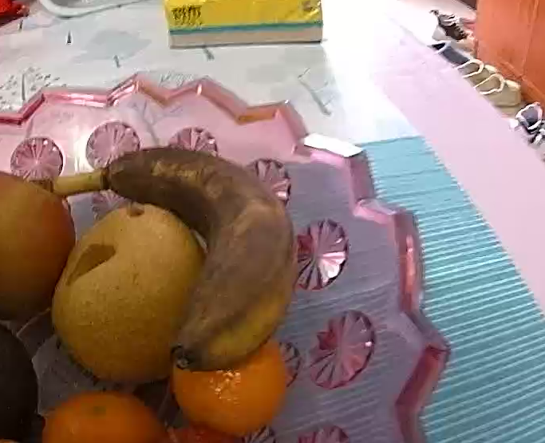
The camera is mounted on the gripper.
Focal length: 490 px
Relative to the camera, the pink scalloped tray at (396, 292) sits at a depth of 16 cm.
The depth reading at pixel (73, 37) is 45 cm.
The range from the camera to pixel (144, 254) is 17 cm.
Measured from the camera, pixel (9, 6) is 50 cm away.
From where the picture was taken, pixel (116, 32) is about 45 cm away.
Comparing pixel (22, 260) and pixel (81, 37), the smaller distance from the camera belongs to pixel (22, 260).
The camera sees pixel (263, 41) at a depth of 41 cm.
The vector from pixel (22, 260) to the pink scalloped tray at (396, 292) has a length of 14 cm.
